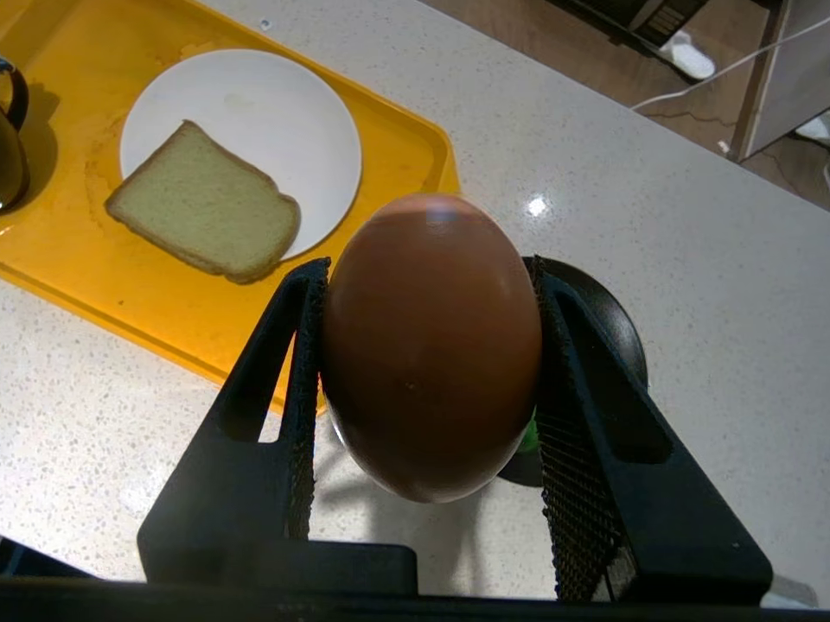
will need to grip the pale green bread, how wide is it
around 13.5 centimeters
What's the 3D distance the white plate seen at (x=257, y=100) to the pale green bread seen at (x=200, y=201)?
around 11.4 centimeters
Which sits closer to the camera, the brown egg or the pale green bread, in this frame?
the brown egg
